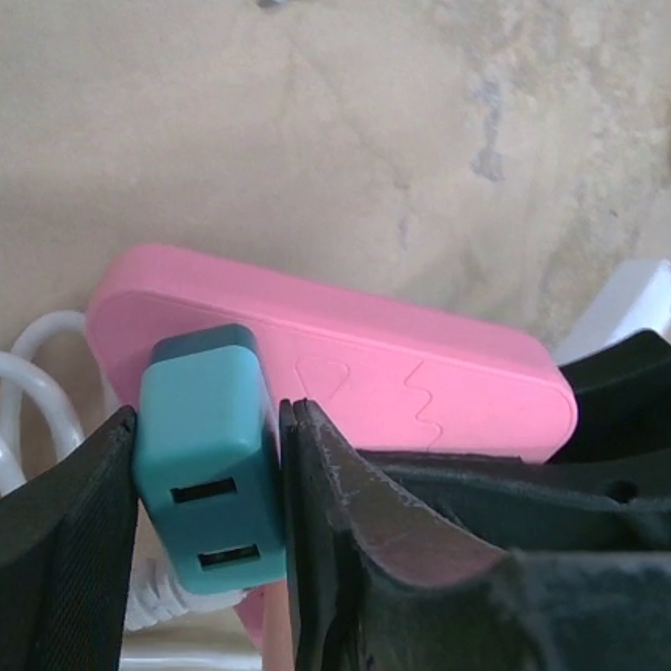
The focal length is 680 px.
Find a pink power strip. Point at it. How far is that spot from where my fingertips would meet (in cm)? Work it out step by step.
Where the fingertips would meet: at (223, 411), depth ≈ 14.8 cm
Pink power strip: at (427, 380), depth ≈ 17.6 cm
Forward = object depth − fingertip depth = 17.6 − 14.8 = 2.8 cm
Right of the fingertips ≈ 5.2 cm
Down from the fingertips ≈ -0.4 cm
Straight-line distance = √(forward² + right² + down²) = √(2.8² + 5.2² + (-0.4)²) = 5.9 cm
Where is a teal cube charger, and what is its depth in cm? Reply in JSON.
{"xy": [206, 447], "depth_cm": 12.5}
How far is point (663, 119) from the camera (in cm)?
52.6
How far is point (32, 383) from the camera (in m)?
0.21
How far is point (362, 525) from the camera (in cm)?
8.8
